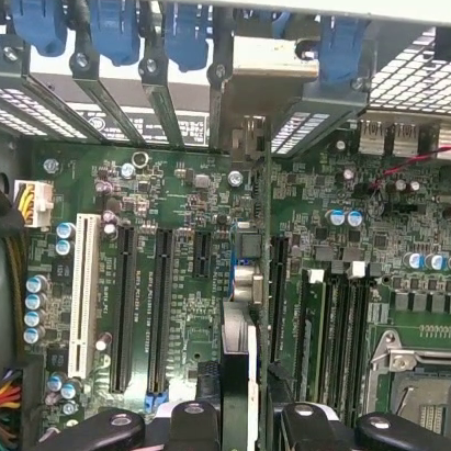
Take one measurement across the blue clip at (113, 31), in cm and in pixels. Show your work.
True size ≈ 1.2 cm
Edge pixels: (91, 33), (138, 29)
Apparent size = sqrt((138 - 91)^2 + (33 - 29)^2) = 47 px
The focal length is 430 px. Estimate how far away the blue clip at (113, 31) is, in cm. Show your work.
Distance from the camera = focal length * true size / apparent size = 430 * 1.2 / 47 = 11.0 cm
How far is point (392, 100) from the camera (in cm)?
18.8
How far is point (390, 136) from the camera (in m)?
0.226
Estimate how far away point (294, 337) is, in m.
0.239
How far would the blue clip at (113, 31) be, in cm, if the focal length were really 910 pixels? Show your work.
Distance from the camera = focal length * true size / apparent size = 910 * 1.2 / 47 = 23.2 cm
